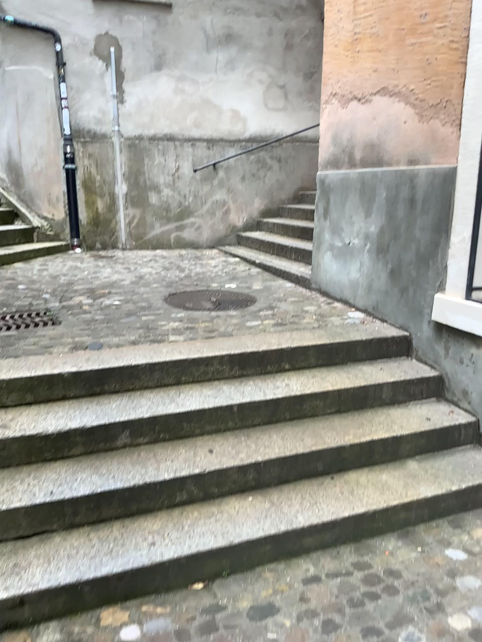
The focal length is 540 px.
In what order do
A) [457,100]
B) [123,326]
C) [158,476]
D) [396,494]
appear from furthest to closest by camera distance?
[123,326], [457,100], [396,494], [158,476]

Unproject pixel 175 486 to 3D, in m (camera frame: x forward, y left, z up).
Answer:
(2.32, 0.28, -0.75)

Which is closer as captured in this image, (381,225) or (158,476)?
(158,476)

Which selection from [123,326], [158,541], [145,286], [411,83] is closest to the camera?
[158,541]

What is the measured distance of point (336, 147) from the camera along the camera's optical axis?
3.98 meters

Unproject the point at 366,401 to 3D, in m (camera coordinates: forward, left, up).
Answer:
(3.00, -0.71, -0.49)

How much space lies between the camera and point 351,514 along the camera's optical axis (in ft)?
7.69

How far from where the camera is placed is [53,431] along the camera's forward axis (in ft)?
7.91

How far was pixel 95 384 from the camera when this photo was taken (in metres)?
2.76

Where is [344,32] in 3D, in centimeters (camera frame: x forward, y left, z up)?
(374, -73, 197)

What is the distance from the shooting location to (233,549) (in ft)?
7.00

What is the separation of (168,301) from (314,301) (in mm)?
1160

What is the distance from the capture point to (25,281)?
16.3 feet

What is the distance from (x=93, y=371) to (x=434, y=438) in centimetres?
184

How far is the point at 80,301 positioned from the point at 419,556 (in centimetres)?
300

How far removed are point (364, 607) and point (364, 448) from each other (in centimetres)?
81

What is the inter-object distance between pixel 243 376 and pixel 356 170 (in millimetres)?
1751

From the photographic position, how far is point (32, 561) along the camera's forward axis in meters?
2.02

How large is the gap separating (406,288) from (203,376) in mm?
1408

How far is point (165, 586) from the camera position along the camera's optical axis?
205 cm

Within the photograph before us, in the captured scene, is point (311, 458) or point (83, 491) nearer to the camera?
point (83, 491)

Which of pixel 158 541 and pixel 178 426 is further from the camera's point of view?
pixel 178 426

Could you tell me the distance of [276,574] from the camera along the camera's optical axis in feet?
7.11
